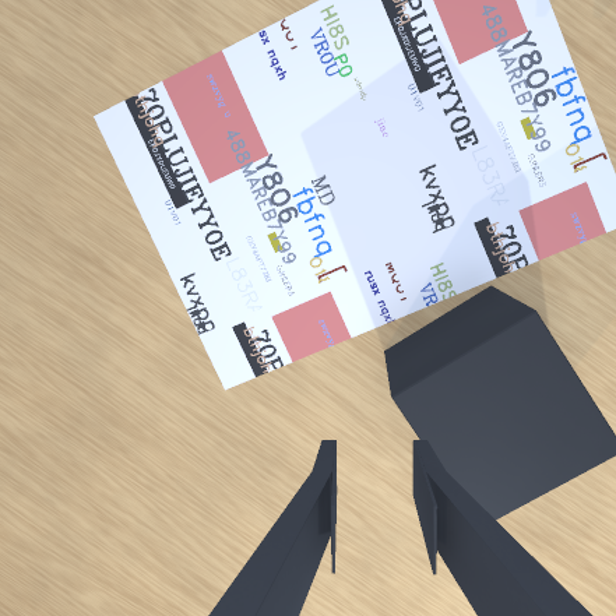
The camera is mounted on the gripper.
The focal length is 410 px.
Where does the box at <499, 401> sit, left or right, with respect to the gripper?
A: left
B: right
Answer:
B
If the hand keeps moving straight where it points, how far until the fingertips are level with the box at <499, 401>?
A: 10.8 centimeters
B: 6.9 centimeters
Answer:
B
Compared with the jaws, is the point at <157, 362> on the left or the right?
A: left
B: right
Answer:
A
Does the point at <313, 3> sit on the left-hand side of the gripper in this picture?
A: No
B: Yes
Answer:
B
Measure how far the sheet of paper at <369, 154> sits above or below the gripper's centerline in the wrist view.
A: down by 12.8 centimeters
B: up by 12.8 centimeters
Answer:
B
